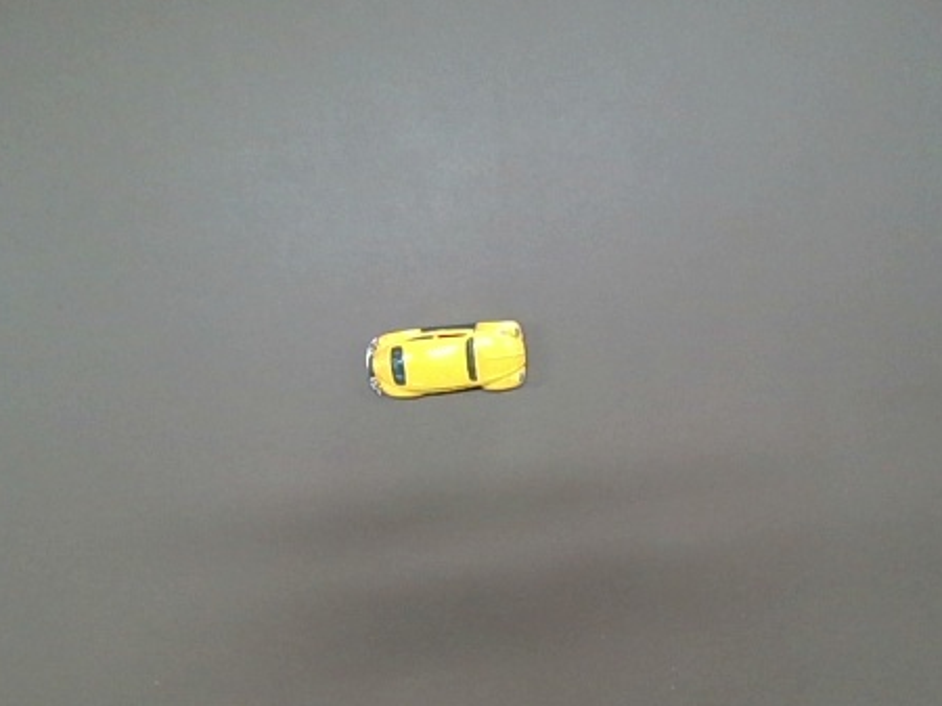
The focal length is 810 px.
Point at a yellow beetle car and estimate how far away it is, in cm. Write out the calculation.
Location: (467, 357)
Edge pixels: (367, 365), (525, 353)
Size in the image = sqrt((525 - 367)^2 + (365 - 353)^2) = 158 px
Physical size: about 11.0 cm
Distance from the camera = focal length * physical size / size in the image = 810 * 11.0 / 158 = 56.4 cm
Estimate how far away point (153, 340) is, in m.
0.568
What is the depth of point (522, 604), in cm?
60.3
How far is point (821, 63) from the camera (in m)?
0.547
